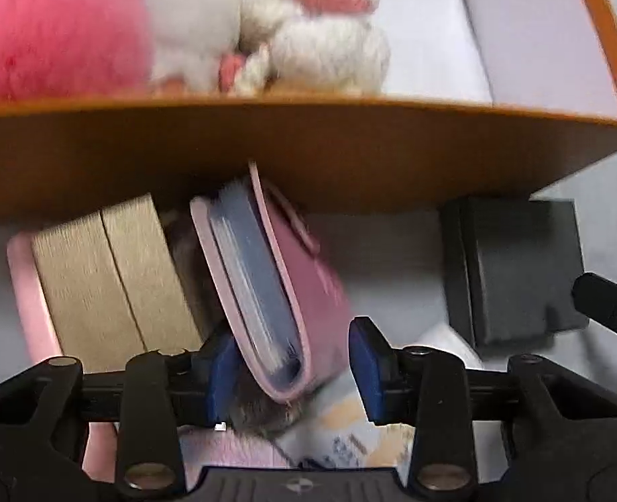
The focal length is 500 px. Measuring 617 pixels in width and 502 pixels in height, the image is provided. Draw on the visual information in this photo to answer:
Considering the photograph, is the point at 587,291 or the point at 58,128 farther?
the point at 587,291

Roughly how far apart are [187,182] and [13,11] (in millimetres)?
93

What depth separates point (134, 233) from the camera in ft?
0.496

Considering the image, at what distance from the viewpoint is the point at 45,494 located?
5.4 centimetres

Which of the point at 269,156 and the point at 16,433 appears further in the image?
the point at 269,156

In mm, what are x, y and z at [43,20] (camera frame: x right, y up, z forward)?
(-74, 62, 115)

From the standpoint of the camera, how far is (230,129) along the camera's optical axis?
0.479ft

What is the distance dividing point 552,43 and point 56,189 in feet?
0.788

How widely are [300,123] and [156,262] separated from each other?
0.200 ft

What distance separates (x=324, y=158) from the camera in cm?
17.7

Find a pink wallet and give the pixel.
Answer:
(295, 299)

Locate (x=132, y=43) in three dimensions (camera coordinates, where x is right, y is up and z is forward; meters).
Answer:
(-0.054, 0.062, 0.137)

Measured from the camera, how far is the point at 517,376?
8.9 centimetres

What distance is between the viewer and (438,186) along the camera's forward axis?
22.0 cm

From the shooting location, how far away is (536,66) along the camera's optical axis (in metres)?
0.234

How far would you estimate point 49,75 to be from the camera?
0.392 feet

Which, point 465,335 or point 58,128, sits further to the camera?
point 465,335

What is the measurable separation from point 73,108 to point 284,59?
0.093m

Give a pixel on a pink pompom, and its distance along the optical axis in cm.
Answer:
(41, 32), 11.5 cm
